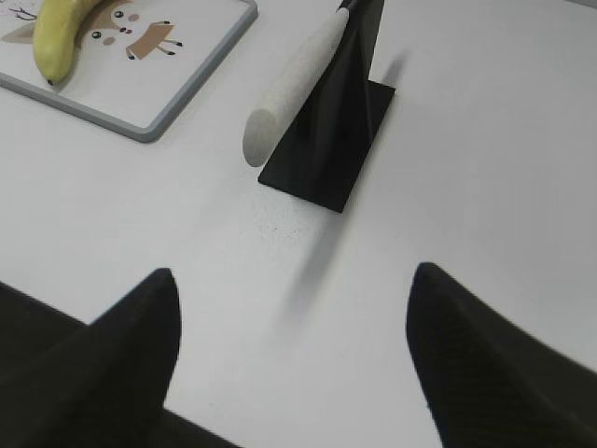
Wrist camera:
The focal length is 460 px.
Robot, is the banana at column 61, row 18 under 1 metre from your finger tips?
Yes

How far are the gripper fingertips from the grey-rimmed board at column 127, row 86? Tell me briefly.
0.384 metres, roughly.

